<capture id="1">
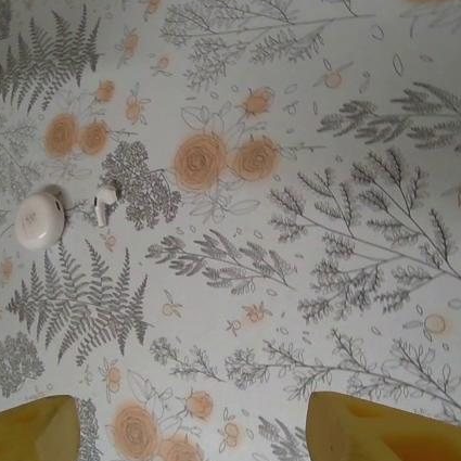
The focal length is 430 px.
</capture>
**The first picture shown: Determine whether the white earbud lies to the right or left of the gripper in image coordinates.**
Left.

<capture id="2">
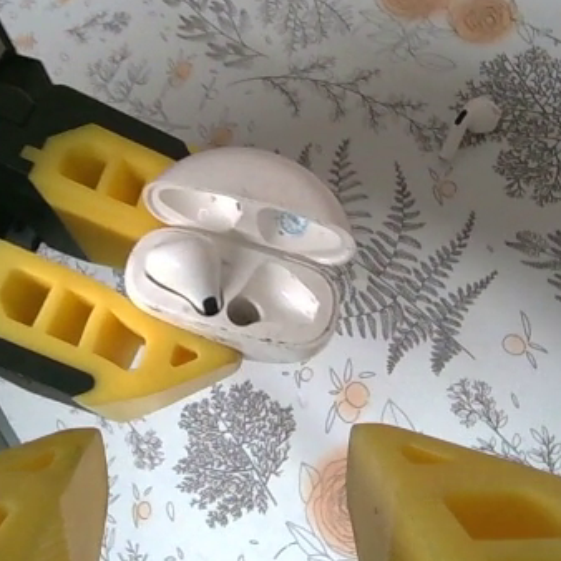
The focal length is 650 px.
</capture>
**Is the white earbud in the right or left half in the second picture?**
Right.

